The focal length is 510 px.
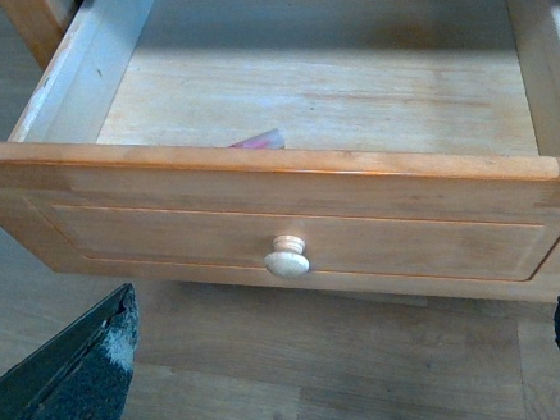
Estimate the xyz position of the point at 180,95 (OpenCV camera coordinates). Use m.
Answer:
(-0.082, -0.095, 0.420)

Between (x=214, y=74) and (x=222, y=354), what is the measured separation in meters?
0.338

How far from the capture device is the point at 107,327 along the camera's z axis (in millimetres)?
86

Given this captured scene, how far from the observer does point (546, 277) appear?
0.983ft

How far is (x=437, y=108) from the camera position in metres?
0.385

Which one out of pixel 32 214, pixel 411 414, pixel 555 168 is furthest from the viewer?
pixel 411 414

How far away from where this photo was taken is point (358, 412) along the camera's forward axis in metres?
0.560

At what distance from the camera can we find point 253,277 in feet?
1.128

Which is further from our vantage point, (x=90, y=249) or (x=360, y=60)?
(x=360, y=60)

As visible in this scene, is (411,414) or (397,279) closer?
(397,279)

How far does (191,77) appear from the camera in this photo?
0.429 metres

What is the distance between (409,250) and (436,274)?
38mm

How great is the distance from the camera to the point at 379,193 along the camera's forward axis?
242mm

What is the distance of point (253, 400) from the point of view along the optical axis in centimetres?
58.0

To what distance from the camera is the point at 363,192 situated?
0.243 meters

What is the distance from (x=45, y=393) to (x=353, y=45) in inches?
15.94

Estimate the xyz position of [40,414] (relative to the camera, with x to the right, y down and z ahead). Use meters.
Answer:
(-0.032, 0.027, 0.070)

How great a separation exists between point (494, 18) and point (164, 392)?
0.518m

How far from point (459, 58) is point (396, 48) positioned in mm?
52

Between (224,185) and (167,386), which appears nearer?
(224,185)

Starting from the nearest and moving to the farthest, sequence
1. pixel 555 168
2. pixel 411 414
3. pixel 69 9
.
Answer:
pixel 555 168 < pixel 69 9 < pixel 411 414

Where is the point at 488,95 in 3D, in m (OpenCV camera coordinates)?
(0.161, -0.089, 0.384)
